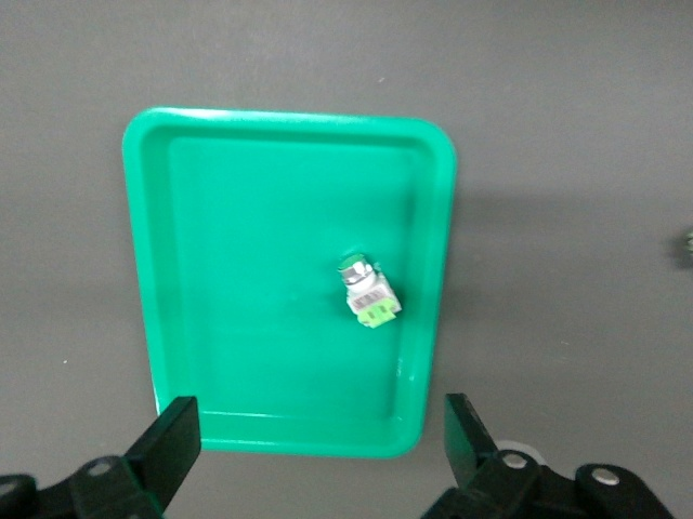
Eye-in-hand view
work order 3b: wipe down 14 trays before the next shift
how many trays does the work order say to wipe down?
14 trays
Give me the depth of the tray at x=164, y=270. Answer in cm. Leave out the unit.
37.4
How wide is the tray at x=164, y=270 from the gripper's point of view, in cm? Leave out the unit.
26.3
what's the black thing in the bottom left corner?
a gripper finger
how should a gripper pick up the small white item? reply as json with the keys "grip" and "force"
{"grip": "close the jaws on opposite sides of its body", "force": "gentle"}
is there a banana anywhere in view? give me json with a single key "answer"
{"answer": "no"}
